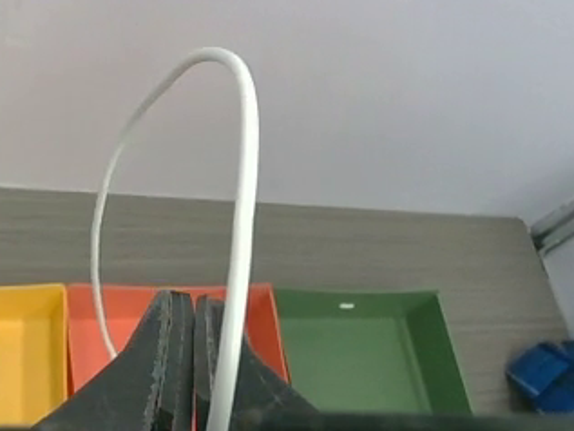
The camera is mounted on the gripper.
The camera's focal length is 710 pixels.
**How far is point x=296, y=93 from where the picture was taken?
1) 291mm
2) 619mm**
2

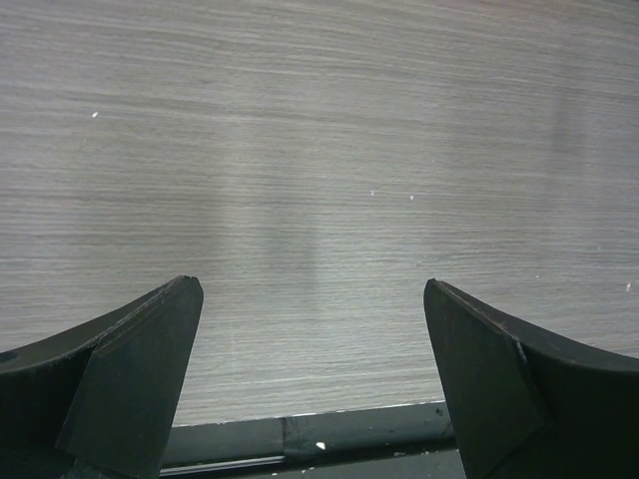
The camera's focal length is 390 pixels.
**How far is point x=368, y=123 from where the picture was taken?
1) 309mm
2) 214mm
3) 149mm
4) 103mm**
1

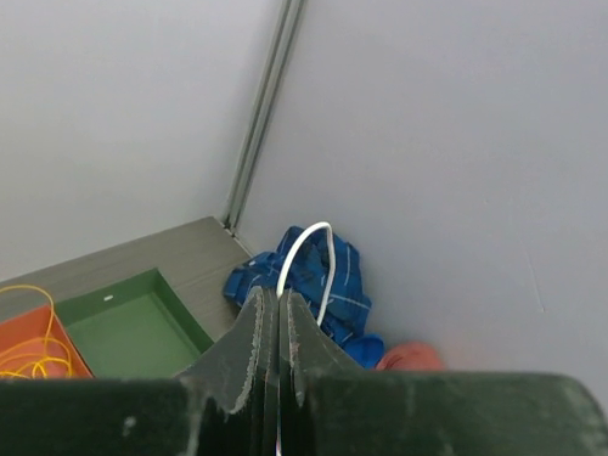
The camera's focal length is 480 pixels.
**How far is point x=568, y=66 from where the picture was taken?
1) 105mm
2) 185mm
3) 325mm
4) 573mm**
4

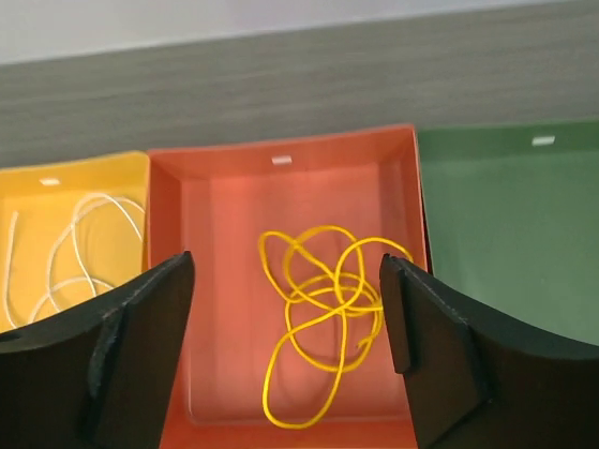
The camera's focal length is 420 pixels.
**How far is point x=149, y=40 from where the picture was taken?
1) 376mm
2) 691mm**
1

